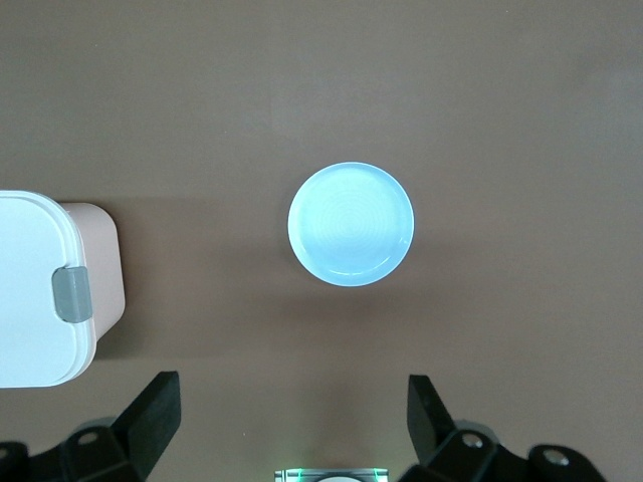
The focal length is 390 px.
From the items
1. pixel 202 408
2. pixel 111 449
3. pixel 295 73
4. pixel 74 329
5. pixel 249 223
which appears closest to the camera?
pixel 111 449

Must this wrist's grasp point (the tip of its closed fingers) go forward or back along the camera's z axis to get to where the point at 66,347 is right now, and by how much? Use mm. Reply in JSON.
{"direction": "forward", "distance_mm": 294}

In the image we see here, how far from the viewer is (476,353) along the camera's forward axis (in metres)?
0.63

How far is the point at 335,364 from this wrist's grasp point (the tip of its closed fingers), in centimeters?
49.3

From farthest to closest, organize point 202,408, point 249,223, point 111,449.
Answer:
point 202,408 → point 249,223 → point 111,449

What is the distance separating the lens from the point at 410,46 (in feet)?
1.78

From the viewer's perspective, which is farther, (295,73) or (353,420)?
(353,420)

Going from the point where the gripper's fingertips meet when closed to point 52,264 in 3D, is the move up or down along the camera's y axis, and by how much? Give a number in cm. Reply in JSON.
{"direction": "up", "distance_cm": 3.5}

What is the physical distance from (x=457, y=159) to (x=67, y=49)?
0.58 metres

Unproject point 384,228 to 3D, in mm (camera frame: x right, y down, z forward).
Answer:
(91, -21, 590)

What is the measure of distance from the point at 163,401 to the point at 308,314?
0.49 m

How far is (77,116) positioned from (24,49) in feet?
0.36

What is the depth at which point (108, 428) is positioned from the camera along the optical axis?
0.11 m

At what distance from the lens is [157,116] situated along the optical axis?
0.56 m

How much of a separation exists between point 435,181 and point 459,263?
0.13 meters

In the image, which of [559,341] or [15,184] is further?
[559,341]

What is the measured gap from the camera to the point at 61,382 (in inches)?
18.57

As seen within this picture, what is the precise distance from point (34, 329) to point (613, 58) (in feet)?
2.76

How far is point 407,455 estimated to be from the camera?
2.192ft

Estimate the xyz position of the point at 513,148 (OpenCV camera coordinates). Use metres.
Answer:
(0.280, -0.139, 0.570)

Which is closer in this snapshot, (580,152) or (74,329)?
(74,329)

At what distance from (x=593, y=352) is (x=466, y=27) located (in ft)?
1.79

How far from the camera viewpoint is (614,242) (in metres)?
0.60

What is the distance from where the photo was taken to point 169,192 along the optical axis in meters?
0.58

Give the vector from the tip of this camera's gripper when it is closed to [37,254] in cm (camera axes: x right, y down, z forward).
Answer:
(-31.6, -4.6, 27.5)

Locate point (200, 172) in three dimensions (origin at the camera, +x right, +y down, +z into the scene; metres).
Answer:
(-0.184, -0.105, 0.578)

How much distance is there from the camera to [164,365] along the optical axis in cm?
63.8
